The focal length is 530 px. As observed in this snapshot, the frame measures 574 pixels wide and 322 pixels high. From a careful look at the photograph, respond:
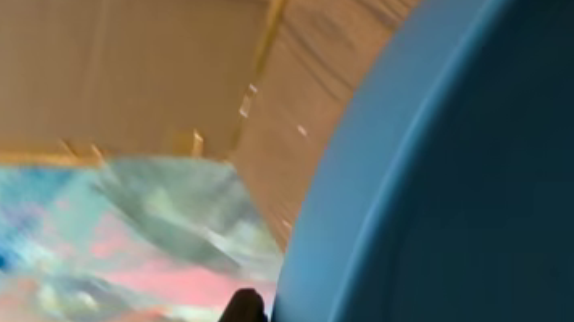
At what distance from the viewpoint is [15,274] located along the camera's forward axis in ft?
2.157

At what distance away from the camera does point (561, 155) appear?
0.121 m

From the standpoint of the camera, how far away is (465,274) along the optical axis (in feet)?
0.388

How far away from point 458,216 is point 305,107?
40.5 centimetres

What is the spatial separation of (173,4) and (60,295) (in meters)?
0.440

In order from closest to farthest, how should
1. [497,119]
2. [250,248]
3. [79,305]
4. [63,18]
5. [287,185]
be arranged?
[497,119]
[63,18]
[287,185]
[79,305]
[250,248]

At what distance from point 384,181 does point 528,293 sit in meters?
0.084

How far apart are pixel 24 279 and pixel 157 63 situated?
345 mm

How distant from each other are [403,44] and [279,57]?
490mm

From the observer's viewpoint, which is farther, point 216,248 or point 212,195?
point 216,248

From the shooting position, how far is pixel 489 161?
0.112m

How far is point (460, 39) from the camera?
0.063 metres

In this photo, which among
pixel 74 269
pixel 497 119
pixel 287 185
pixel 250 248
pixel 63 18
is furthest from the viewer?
pixel 250 248

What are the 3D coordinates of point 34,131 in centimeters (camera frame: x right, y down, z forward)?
(-26.0, -3.1, 53.4)

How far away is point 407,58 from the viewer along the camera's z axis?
75 millimetres

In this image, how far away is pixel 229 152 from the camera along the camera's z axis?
659 millimetres

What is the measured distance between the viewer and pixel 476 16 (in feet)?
0.205

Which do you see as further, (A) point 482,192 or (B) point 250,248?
(B) point 250,248

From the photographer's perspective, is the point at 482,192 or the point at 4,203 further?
the point at 4,203

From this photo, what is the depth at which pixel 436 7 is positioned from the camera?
7.7 cm

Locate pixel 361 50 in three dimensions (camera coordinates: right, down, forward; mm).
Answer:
(64, -94, 441)

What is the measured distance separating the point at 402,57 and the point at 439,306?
6.4cm

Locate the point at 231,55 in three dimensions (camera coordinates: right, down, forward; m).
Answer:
(-0.061, -0.117, 0.574)
